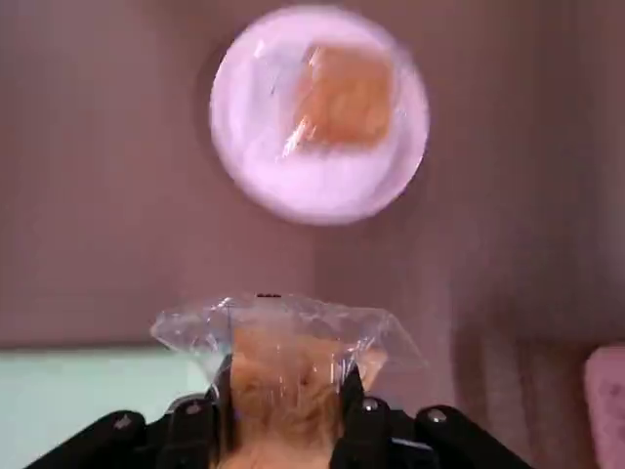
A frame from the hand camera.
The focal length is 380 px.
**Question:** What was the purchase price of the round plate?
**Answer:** Cannot be determined from the photo.

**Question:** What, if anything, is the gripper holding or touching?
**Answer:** The gripper is holding a clear plastic package containing a tan, bread-like item.

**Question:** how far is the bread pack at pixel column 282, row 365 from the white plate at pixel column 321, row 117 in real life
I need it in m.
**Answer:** About 0.230 metres

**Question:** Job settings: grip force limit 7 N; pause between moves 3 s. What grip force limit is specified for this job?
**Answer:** 7 N

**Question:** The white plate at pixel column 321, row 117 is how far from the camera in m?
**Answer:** About 0.313 metres

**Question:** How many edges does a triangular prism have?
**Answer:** Nine edges

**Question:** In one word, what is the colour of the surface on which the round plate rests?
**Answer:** Brown

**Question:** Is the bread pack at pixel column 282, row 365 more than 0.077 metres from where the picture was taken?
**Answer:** Yep

